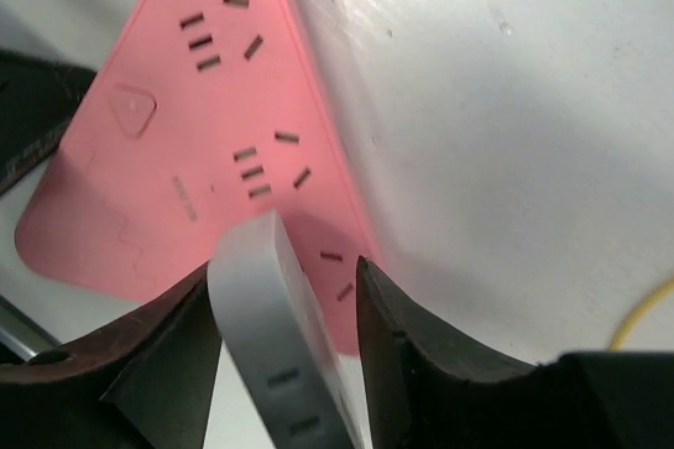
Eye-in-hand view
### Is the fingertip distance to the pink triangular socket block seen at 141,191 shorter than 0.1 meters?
yes

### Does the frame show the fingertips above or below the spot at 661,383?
above

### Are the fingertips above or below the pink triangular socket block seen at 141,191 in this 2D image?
below

